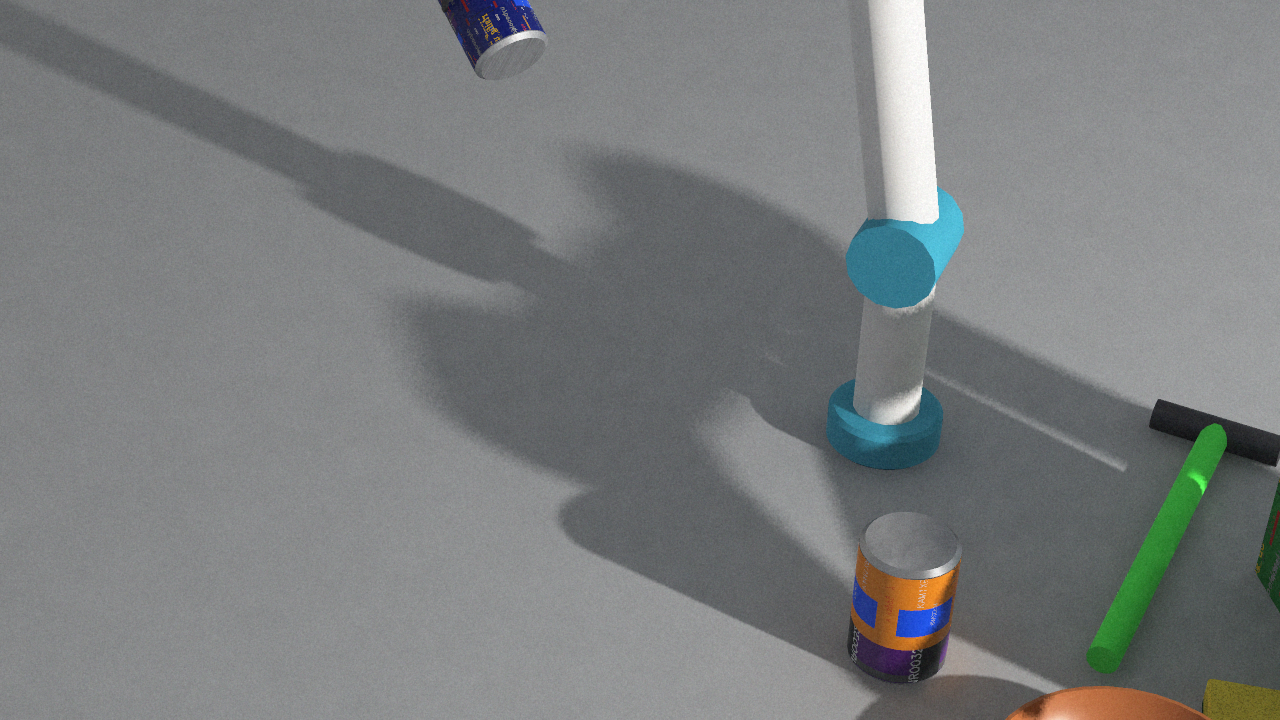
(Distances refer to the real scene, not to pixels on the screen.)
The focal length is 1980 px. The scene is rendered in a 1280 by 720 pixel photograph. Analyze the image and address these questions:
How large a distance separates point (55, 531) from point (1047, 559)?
0.79 metres

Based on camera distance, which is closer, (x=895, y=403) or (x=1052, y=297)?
(x=895, y=403)

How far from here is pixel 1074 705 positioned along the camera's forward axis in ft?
4.57

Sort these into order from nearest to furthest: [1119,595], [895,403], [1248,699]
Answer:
[1248,699] < [1119,595] < [895,403]

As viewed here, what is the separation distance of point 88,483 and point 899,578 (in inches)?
26.77

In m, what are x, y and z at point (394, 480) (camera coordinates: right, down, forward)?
(-0.204, 0.100, 1.641)

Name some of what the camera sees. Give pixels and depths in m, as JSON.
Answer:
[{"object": "hammer", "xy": [1174, 516], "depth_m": 1.588}]

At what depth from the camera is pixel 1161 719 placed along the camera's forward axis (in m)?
1.39

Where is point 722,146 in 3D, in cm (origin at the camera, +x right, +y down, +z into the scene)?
(8.9, -23.0, 212.9)

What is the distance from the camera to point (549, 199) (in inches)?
79.79

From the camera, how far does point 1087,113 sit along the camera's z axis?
2.21 meters

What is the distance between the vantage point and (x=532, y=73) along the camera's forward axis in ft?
7.42

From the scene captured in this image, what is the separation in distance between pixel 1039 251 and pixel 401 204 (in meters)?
0.64

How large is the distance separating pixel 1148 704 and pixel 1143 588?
0.15 m

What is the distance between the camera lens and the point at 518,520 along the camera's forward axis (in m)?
1.60

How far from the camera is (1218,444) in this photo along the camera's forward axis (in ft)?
5.49

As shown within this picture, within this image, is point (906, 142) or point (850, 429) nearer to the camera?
point (906, 142)

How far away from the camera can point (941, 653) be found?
145.4 cm
